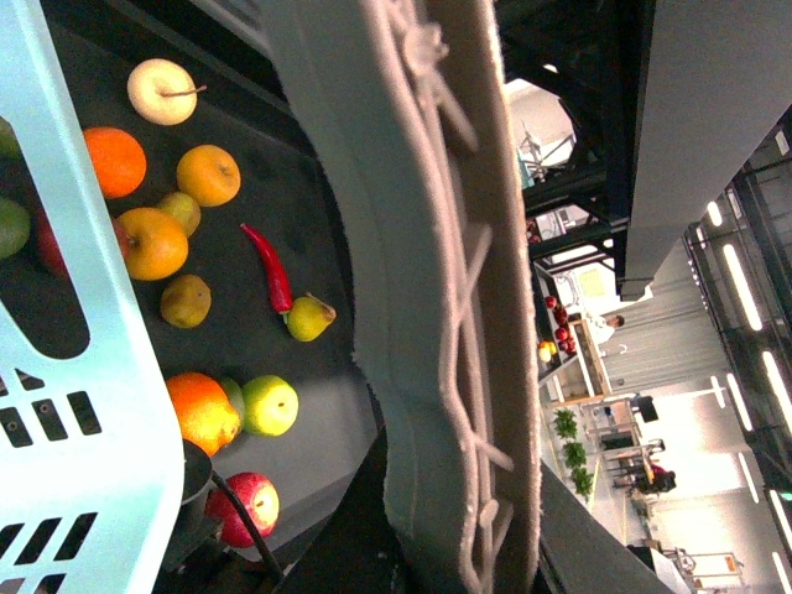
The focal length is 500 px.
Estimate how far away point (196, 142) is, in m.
0.71
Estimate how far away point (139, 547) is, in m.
0.20
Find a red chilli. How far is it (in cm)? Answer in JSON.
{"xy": [269, 267], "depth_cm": 76.8}
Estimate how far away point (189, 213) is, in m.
0.61
